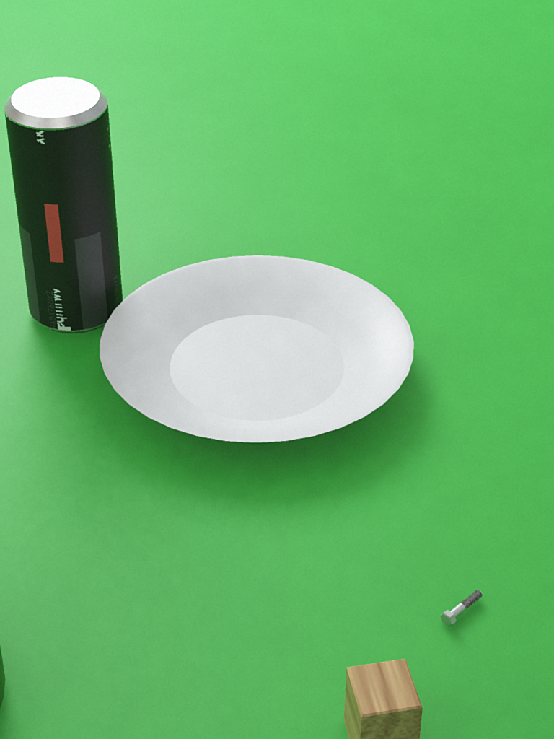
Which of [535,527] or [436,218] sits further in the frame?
[436,218]

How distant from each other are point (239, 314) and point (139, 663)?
25.5 cm

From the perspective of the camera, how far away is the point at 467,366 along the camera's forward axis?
0.785m

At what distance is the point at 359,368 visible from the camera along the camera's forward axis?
770mm

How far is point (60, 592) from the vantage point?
65.1 centimetres

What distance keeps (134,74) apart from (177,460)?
43.5 centimetres

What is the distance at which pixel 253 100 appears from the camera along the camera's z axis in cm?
103.3

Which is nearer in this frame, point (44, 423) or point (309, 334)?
point (44, 423)

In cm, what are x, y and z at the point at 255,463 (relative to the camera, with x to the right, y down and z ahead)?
(-1.1, 4.7, 72.1)

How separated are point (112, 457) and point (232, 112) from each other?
1.224ft

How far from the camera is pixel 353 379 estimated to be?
763 mm

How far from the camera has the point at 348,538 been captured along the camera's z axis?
2.230 feet

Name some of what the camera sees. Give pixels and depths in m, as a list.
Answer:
- can [65, 202]: 0.753 m
- plate [256, 348]: 0.791 m

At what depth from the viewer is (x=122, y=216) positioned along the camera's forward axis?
0.907 metres

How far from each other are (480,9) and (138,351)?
532mm

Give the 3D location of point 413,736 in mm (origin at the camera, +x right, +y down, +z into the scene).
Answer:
(54, 144, 568)

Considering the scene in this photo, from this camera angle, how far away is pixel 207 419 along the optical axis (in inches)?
28.89

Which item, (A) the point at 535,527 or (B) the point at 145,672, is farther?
(A) the point at 535,527
